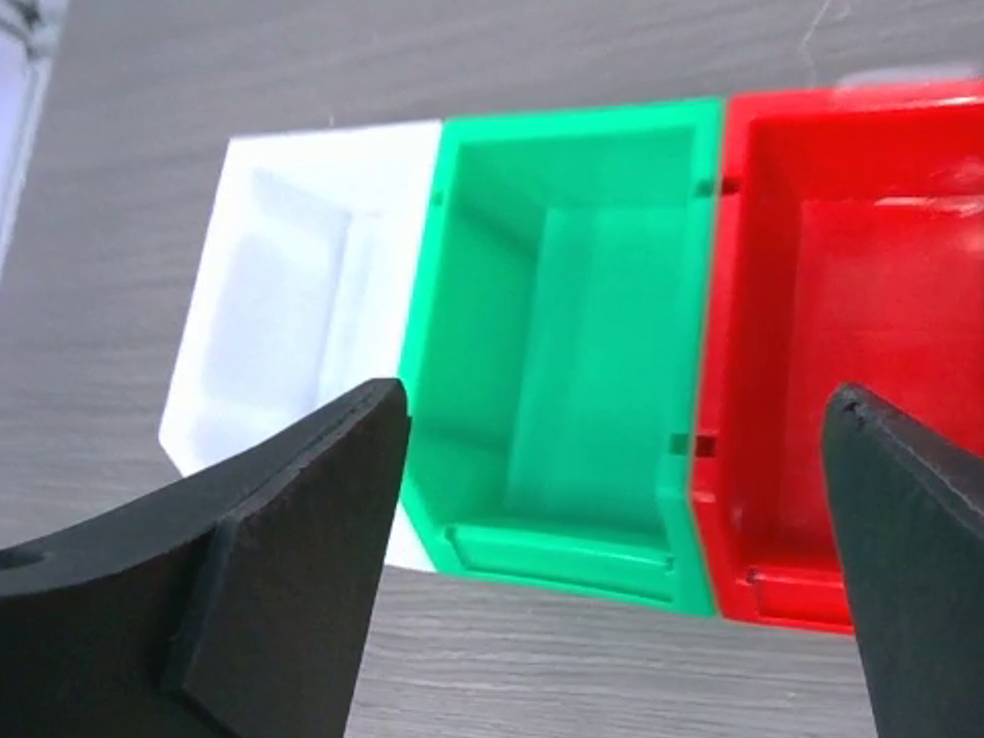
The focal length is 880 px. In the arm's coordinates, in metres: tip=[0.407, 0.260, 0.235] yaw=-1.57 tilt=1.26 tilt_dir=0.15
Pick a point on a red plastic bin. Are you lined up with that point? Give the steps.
Red plastic bin: at (913, 198)
Going straight down, the gripper lands at: (846, 523)
Gap right in the image ≈ 0.039 m
Gap up in the image ≈ 0.124 m
Image right, in the arm's axes = (cos(yaw), sin(yaw)) = (cos(-1.57), sin(-1.57)) = (0.001, -1.000)
Image up, in the arm's axes = (-sin(yaw), cos(yaw)) = (1.000, 0.001)
Move = gap right · image right + gap up · image up = 0.039 · (0.001, -1.000) + 0.124 · (1.000, 0.001) = (0.124, -0.039) m
Target = tip + move = (0.407, 0.260) + (0.124, -0.039) = (0.531, 0.221) m
Distance to move = √(0.124² + (-0.039)²) = 0.130 m
Lined up (within 0.02 m)? 0.130 ≥ 0.02, so no
